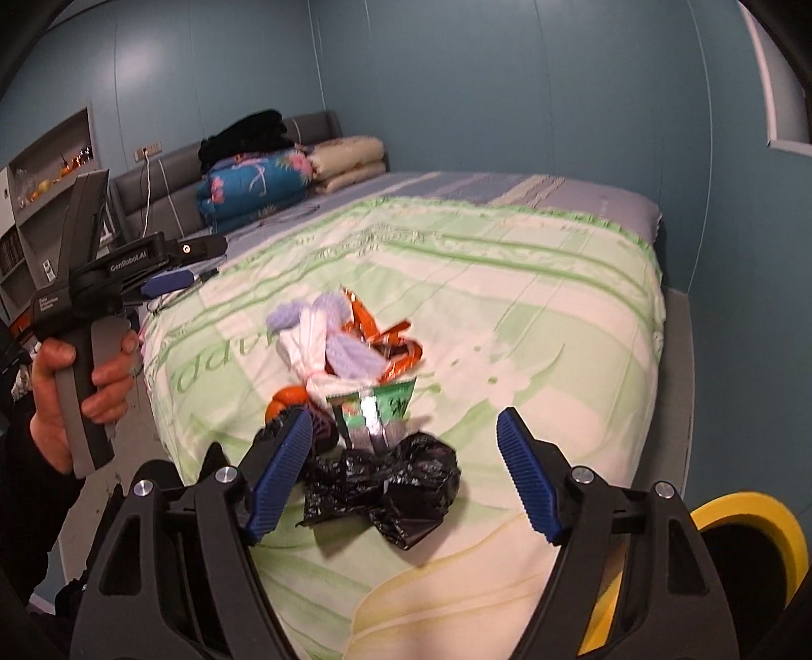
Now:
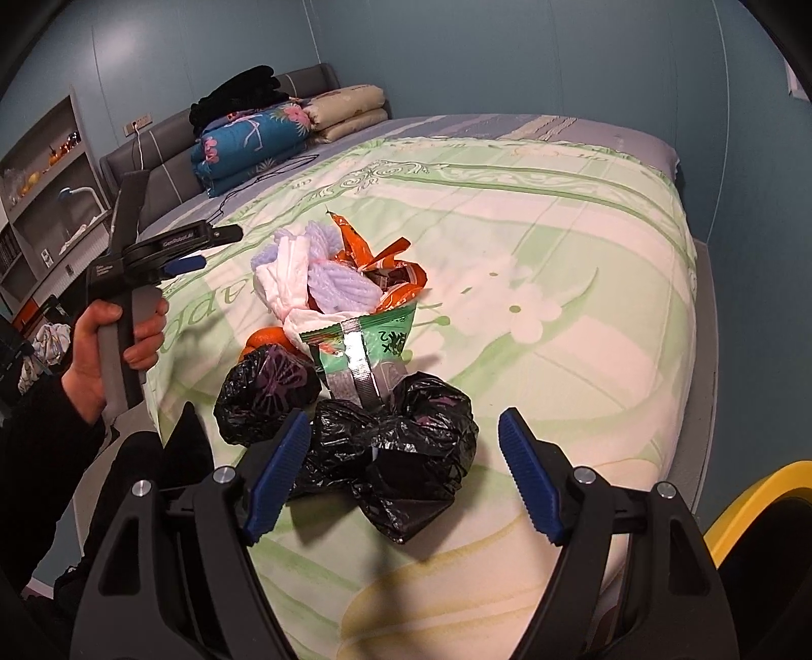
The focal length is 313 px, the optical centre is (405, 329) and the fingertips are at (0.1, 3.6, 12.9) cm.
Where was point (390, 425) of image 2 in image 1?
[399, 467]
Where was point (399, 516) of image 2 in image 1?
[404, 530]
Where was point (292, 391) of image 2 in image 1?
[320, 440]
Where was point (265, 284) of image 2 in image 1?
[289, 348]
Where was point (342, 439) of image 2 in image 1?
[363, 477]
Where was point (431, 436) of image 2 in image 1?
[428, 475]
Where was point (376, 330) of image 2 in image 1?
[386, 398]
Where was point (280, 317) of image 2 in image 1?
[302, 378]
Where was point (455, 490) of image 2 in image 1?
[444, 513]
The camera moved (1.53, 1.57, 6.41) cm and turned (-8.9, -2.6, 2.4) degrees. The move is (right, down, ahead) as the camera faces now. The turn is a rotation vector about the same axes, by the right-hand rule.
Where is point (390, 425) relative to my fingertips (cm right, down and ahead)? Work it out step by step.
Match in image 1: (399, 467)
Lens distortion: small
Without the rotation = (399, 467) rotated by (8.9, 2.6, -2.4) degrees = (418, 412)
Parallax in x = 418 - 390 = 28 px
Pixels from centre = 418 - 405 = 13 px
Depth = (focal length × move right - pixels from centre × move ahead) / parallax = (313 × 1.53 - 13 × 6.41) / 28 = (478.89 - 83.33) / 28 = 395.56 / 28 = 14.1 cm
Right of the camera ≈ -0.7 cm
Down from the camera ≈ 4.5 cm
From the fingertips = (right, down, depth) - fingertips = (-0.7, 4.5, 14.1) - (0.1, 3.6, 12.9) = (-0.8, 0.9, 1.2) cm
Between the fingers? maybe
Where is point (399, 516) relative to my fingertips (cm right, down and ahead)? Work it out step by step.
Match in image 1: (404, 530)
Lens distortion: too large to triangulate
Estimated depth ≈ 12.2 cm
Right of the camera ≈ -0.3 cm
Down from the camera ≈ 8.3 cm
From the fingertips = (right, down, depth) - fingertips = (-0.3, 8.3, 12.2) - (0.1, 3.6, 12.9) = (-0.4, 4.7, -0.7) cm
Between the fingers? no
